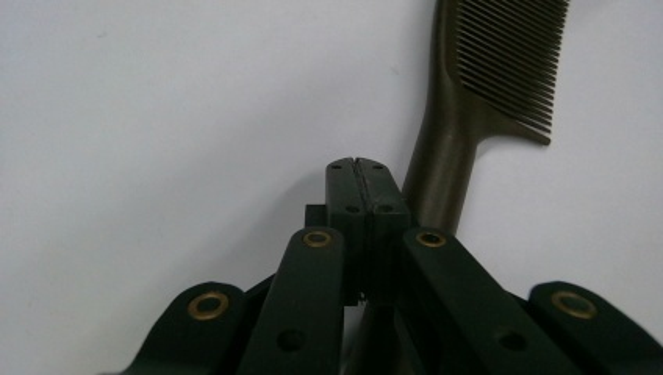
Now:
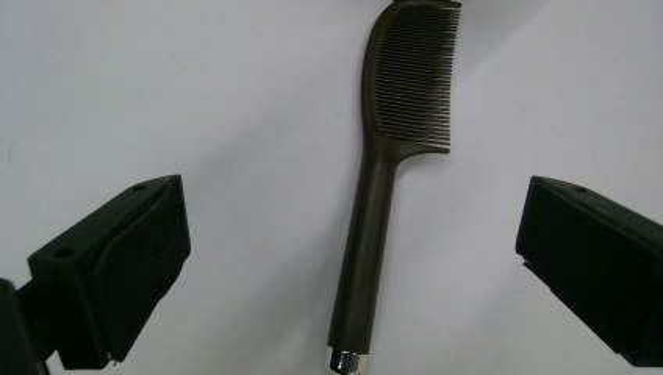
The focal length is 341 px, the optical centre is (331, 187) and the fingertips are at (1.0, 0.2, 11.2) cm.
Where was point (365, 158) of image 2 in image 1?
[428, 122]
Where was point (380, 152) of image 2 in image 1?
[454, 115]
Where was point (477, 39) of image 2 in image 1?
out of view
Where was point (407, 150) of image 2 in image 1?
[494, 123]
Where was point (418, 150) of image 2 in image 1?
[509, 129]
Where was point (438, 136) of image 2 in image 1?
[539, 117]
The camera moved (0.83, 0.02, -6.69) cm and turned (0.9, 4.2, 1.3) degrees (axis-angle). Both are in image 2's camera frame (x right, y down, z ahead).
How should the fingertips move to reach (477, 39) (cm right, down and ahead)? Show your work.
In image 1: out of view, so can't triangulate
Depth ≈ 21.6 cm
Right of the camera = (x - centre x) × depth / focal length = (477 - 331) × 21.6 / 341 = 9.2 cm
Down from the camera = (y - centre y) × depth / focal length = (39 - 187) × 21.6 / 341 = -9.4 cm
From the fingertips = (right, down, depth) - fingertips = (9.2, -9.4, 21.6) - (1.0, 0.2, 11.2) = (8.2, -9.6, 10.4) cm
Between the fingers? no
